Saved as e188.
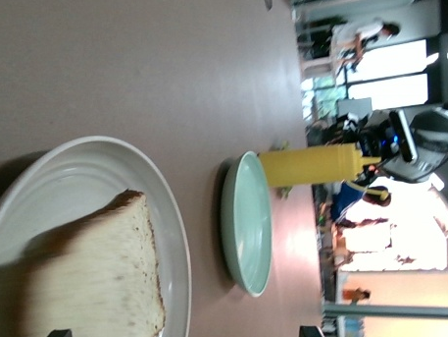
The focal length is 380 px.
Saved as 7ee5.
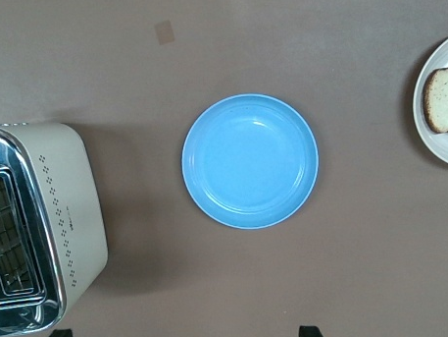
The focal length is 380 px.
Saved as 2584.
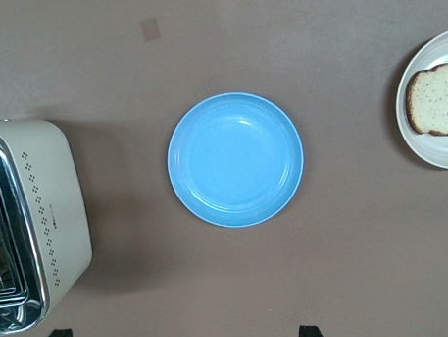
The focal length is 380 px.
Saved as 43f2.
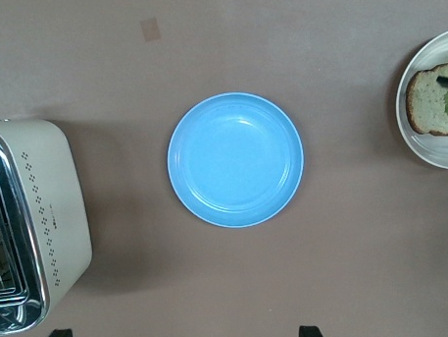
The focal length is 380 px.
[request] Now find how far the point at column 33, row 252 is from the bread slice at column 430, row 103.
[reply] About 56.1 centimetres.
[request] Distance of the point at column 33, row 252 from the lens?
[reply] About 41.7 centimetres.
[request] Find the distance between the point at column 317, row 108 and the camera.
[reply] About 57.5 centimetres.
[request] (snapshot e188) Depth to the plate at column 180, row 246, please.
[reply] About 31.0 centimetres.
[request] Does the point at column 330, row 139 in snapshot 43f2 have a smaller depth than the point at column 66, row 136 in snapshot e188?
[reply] No.
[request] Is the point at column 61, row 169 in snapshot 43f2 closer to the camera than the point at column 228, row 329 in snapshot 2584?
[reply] Yes.
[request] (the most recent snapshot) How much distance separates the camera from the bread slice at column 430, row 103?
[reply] About 55.7 centimetres.
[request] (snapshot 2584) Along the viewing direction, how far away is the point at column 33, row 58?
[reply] About 55.7 centimetres.
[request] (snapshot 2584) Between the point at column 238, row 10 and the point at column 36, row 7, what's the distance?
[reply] About 29.0 centimetres.
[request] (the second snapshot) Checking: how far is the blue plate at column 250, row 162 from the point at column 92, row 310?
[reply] About 36.6 centimetres.
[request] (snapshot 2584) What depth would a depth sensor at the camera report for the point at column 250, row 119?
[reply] About 56.6 centimetres.
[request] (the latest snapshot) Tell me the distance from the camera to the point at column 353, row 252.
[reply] About 60.9 centimetres.
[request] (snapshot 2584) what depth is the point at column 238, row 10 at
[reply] About 55.2 centimetres.
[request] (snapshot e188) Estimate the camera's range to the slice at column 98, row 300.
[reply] About 21.5 centimetres.
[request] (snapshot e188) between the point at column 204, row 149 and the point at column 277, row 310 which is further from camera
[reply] The point at column 277, row 310.
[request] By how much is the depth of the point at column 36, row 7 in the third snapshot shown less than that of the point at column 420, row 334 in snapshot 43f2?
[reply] 8.7 centimetres.
